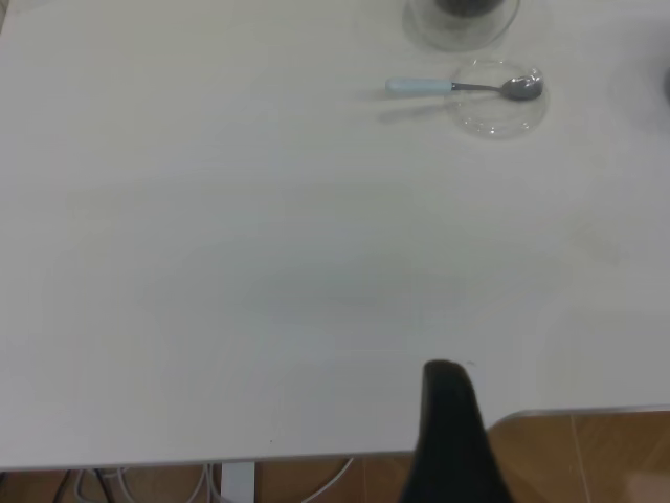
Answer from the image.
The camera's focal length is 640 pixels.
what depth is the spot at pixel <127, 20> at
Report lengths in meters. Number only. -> 0.623
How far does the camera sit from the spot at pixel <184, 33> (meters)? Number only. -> 0.616
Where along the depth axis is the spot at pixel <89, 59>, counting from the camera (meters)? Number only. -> 0.604
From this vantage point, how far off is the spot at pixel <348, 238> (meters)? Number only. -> 0.522
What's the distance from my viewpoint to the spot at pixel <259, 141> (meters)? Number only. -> 0.563
